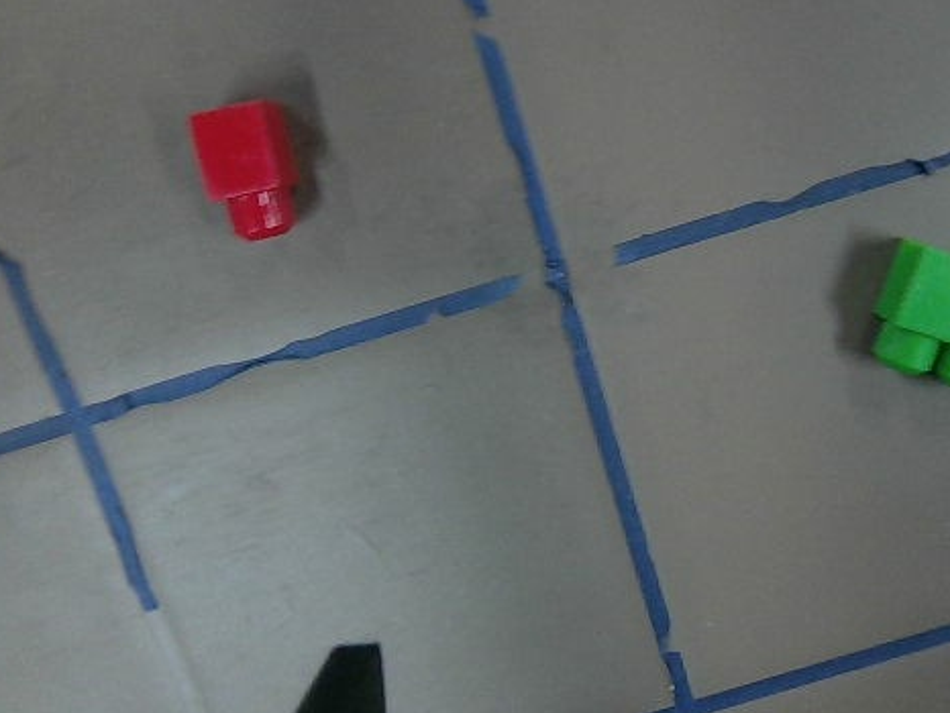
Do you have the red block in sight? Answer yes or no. Yes.
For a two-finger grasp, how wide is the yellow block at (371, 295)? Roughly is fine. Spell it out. Not found.
